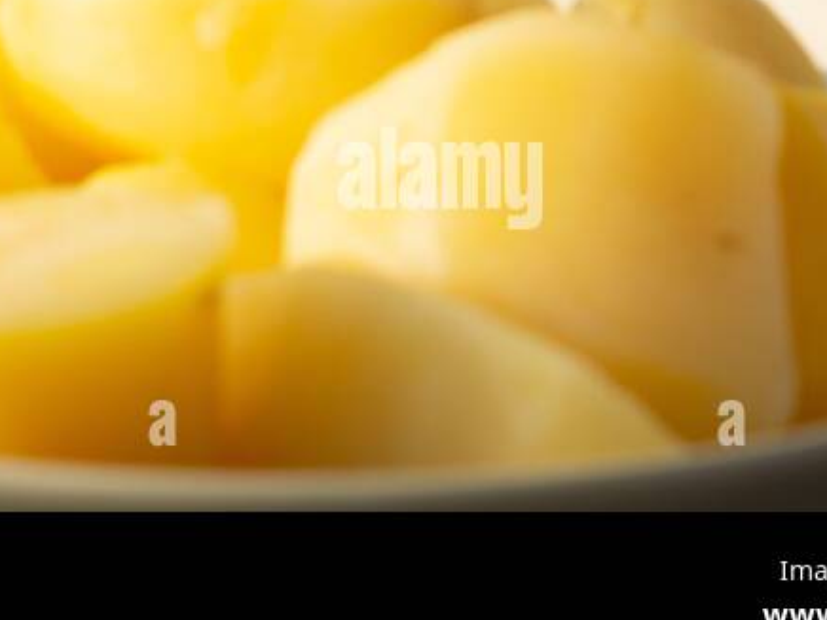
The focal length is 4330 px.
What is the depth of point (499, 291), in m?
0.488
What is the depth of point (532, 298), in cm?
48.7
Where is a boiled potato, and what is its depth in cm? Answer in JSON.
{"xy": [577, 205], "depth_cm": 49.0}
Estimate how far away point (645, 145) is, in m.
0.491
